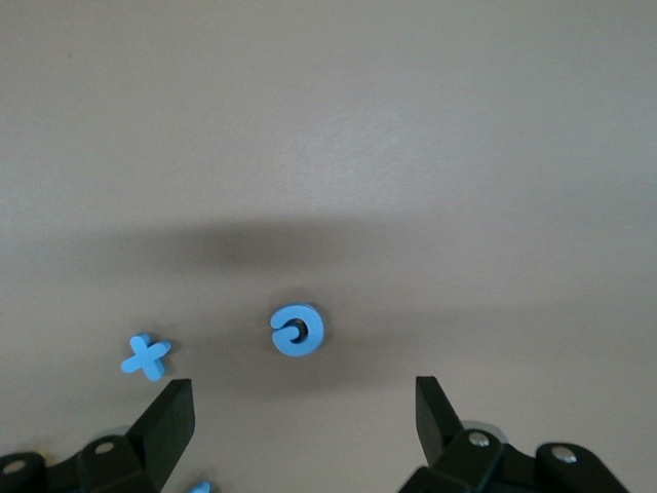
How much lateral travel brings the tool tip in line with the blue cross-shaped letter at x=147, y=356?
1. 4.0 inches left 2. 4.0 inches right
1.
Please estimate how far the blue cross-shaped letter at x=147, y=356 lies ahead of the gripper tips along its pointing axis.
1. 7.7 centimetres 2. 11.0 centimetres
1.
